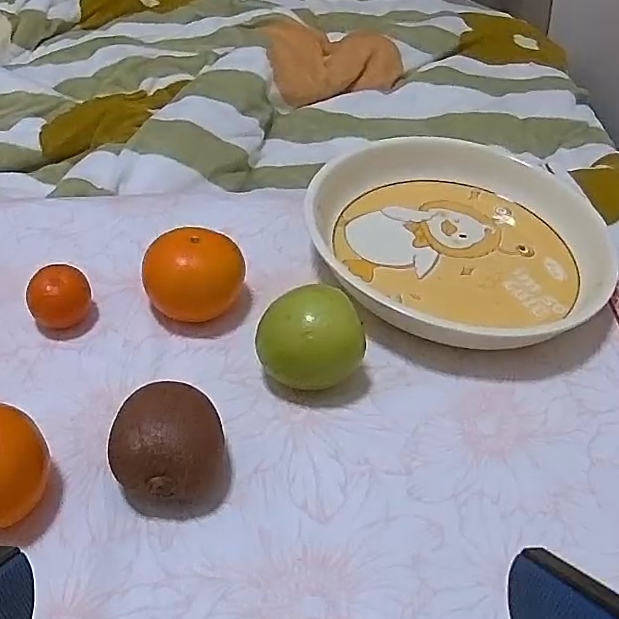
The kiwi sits 323 millimeters from the camera.
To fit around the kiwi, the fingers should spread 52 millimeters.
